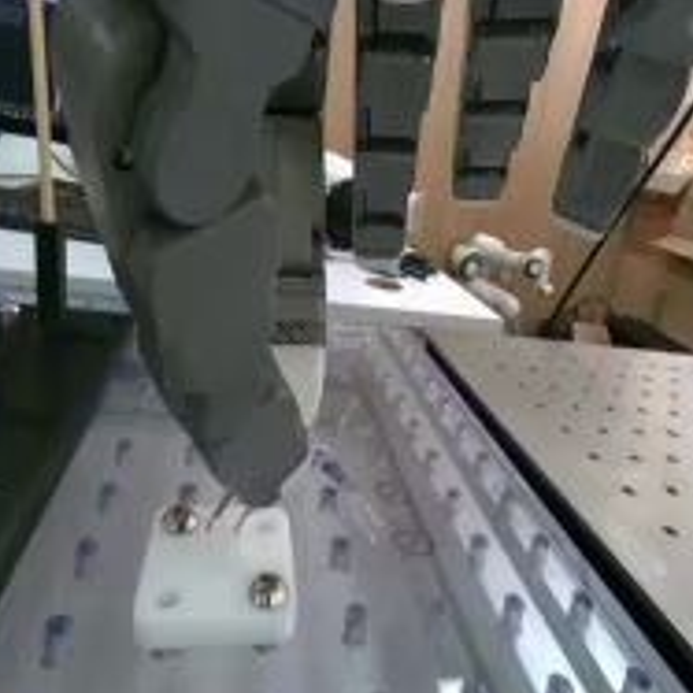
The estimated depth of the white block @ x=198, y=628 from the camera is 126mm.
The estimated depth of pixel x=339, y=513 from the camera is 181mm.
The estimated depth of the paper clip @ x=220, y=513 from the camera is 156mm.
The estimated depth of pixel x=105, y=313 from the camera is 286mm.
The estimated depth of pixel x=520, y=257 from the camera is 2629mm.
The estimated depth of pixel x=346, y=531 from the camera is 173mm.
